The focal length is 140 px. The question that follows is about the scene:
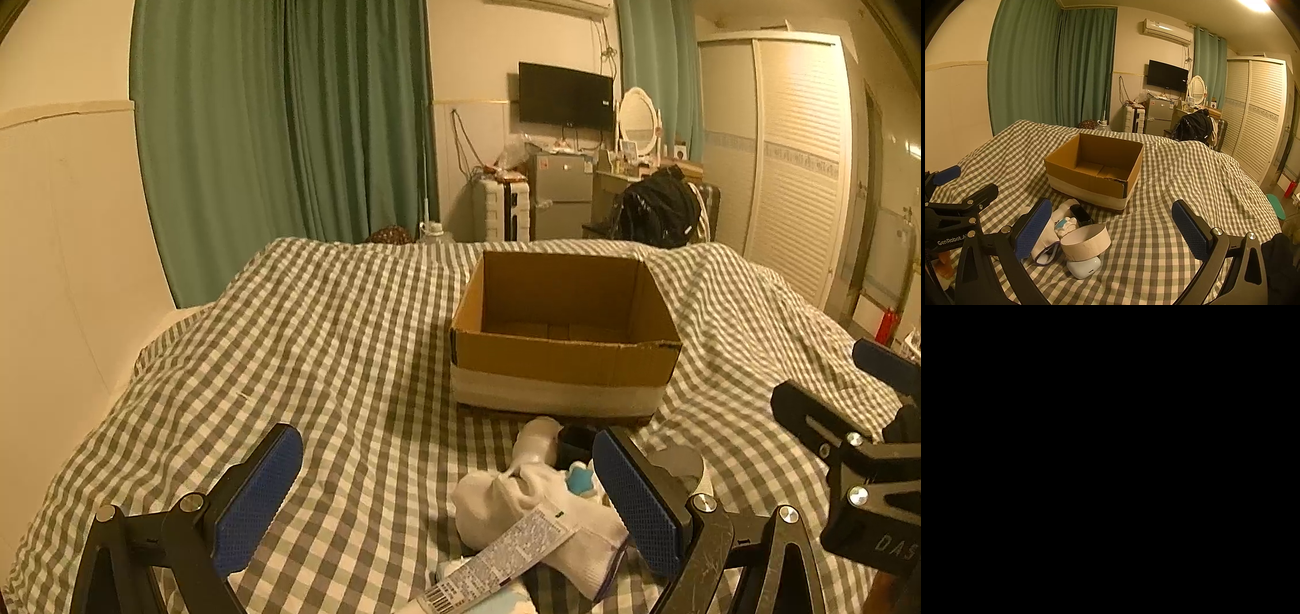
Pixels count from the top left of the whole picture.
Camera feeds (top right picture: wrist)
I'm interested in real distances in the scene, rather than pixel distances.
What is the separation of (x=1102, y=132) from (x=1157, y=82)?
75.95 inches

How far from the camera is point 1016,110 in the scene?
1120 mm

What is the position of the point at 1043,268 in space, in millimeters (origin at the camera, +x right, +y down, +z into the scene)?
(-113, 182, 164)

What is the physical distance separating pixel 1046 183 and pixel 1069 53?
7.946 ft

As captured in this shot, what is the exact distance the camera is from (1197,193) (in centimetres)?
34.3

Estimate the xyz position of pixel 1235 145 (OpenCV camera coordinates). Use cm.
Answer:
(221.6, -21.2, 188.3)

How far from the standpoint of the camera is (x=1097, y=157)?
50.4 cm

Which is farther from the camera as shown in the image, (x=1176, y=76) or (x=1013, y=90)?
(x=1176, y=76)

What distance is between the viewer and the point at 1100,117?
247.4 centimetres

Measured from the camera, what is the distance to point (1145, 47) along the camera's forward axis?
6.061 feet

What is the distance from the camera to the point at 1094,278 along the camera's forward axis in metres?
0.152

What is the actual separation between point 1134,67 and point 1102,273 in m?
2.510

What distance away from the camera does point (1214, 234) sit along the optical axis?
0.193ft

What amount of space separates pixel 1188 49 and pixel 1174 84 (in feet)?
2.749

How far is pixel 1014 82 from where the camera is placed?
0.978 m

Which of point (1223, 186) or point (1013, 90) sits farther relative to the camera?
point (1013, 90)

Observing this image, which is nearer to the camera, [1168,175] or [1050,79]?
[1168,175]
